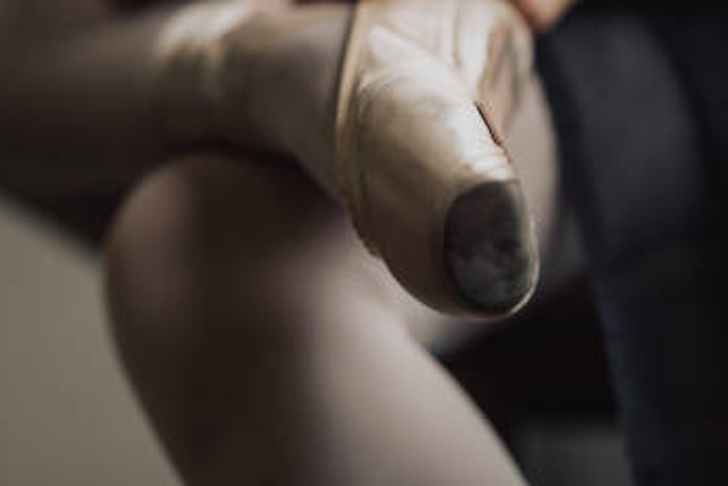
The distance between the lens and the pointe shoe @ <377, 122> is 73.7 cm.
